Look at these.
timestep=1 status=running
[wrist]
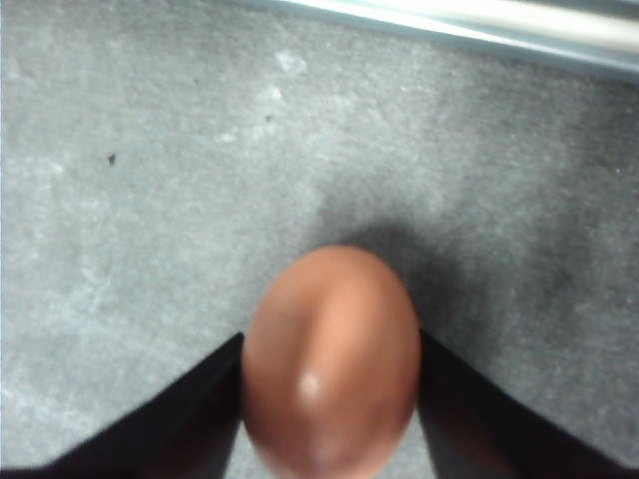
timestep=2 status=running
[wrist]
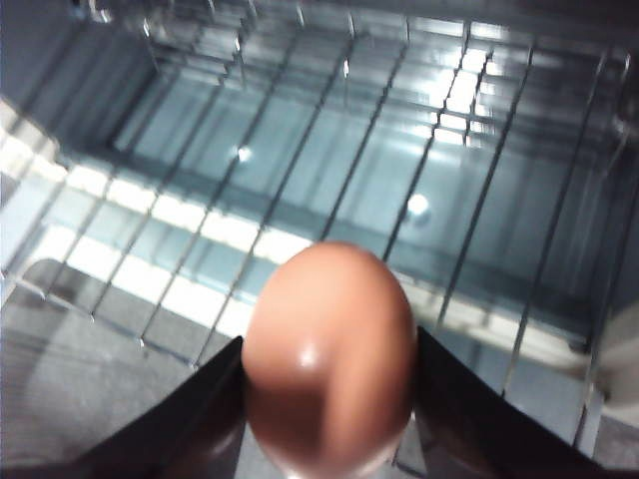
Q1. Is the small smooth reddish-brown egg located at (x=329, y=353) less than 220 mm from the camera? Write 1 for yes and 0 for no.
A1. 1

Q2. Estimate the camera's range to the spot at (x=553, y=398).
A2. 176 mm

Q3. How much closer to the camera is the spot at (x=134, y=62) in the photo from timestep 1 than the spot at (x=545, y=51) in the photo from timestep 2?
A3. 45 mm

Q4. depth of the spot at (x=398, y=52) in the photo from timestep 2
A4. 228 mm

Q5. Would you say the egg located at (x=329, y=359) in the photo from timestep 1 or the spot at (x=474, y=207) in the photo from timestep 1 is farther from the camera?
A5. the spot at (x=474, y=207) in the photo from timestep 1

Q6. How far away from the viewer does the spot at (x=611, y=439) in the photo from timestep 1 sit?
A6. 114 mm

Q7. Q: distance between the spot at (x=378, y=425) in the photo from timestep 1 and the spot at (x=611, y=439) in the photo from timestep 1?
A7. 69 mm

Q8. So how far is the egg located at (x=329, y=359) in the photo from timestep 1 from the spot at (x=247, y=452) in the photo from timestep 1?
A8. 67 mm

